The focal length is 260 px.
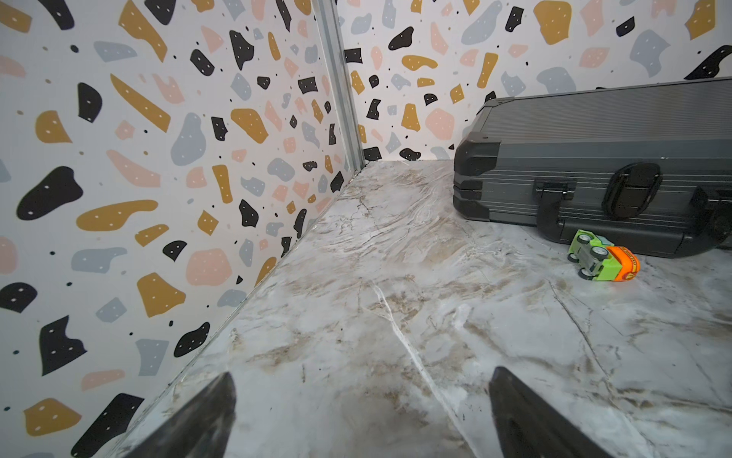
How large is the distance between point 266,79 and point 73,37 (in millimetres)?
218

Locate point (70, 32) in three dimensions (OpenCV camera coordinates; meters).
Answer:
(-0.258, -0.174, 0.229)

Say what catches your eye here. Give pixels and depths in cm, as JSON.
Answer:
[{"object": "green-and-orange toy truck", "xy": [601, 258], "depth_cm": 23.4}, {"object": "closed grey case", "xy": [601, 158], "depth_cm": 24.4}]

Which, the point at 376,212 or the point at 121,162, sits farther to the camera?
the point at 376,212

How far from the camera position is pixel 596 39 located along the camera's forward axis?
0.38 metres

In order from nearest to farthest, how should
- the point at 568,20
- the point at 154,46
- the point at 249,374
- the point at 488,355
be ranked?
1. the point at 488,355
2. the point at 249,374
3. the point at 154,46
4. the point at 568,20

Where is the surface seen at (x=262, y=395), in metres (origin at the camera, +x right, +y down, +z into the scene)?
(-0.088, 0.130, 0.231)

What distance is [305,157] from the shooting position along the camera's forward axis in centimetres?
50.1

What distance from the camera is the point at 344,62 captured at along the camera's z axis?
1.738 ft

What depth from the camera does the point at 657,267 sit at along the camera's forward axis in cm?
24.7

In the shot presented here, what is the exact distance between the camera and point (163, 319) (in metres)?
0.31

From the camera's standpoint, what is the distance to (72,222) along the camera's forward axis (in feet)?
0.78

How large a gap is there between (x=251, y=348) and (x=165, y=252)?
0.499 ft

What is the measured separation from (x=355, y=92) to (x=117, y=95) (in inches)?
16.47

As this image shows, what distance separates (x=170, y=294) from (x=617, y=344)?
0.45 metres

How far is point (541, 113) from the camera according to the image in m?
0.34

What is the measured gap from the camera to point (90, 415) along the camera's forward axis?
25.5cm

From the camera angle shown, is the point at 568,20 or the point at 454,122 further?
the point at 454,122
